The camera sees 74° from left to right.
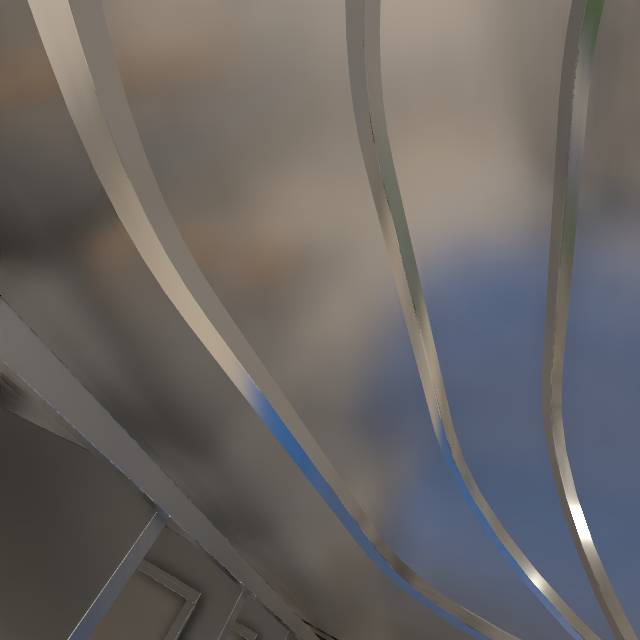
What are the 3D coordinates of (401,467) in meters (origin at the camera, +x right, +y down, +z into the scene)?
(0.044, 0.080, 0.227)

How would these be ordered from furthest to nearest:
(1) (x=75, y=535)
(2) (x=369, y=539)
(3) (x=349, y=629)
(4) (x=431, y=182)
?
(3) (x=349, y=629), (1) (x=75, y=535), (4) (x=431, y=182), (2) (x=369, y=539)

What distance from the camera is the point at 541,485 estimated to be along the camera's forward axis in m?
0.180

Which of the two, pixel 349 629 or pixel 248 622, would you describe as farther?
pixel 248 622

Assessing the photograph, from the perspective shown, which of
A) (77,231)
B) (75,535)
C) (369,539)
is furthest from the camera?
(75,535)

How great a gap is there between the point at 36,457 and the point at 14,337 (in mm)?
354

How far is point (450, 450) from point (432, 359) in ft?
0.071

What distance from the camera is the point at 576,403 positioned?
5.46 inches

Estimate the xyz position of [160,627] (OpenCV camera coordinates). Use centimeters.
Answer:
(-24.1, 46.5, 63.5)

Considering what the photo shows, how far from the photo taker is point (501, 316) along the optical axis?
0.418 feet

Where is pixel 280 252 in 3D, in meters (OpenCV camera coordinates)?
(-0.014, -0.024, 0.151)

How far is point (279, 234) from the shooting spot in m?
0.145

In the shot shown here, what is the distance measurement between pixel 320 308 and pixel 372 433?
0.085 meters

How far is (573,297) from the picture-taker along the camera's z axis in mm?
113

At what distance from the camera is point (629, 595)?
8.42 inches

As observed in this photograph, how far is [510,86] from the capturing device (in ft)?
0.282

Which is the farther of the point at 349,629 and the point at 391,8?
the point at 349,629

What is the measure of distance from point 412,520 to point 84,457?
0.433 meters

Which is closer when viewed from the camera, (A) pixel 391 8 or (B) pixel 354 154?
(A) pixel 391 8

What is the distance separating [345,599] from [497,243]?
0.621 m

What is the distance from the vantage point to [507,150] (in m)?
0.095

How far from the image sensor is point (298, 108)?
0.110 m

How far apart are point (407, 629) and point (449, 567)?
1.036 feet
